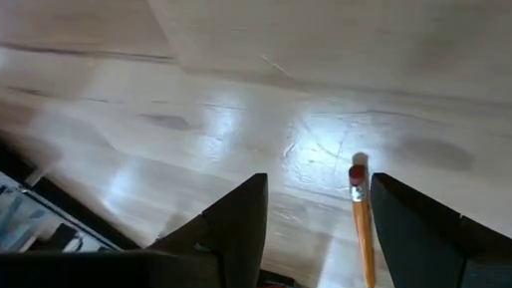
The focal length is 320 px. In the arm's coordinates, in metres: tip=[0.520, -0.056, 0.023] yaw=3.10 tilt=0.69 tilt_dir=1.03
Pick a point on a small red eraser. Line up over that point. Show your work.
Small red eraser: at (358, 169)
Spot straight below the gripper: (351, 122)
Offset right in the picture ≈ 0.008 m
Offset up in the picture ≈ -0.028 m
Picture right, in the arm's axes = (cos(yaw), sin(yaw)) = (cos(3.10), sin(3.10)) = (-0.999, 0.042)
Picture up, in the arm's axes = (-sin(yaw), cos(yaw)) = (-0.042, -0.999)
Move = offset right × picture right + offset up × picture up = 0.008 × (-0.999, 0.042) + (-0.028) × (-0.042, -0.999) = (-0.007, 0.028) m
Target = tip + move = (0.520, -0.056) + (-0.007, 0.028) = (0.513, -0.028) m
Distance to move = √((-0.007)² + 0.028²) = 0.029 m
Lined up to begin with (within 0.02 m)? 0.029 ≥ 0.02, so no
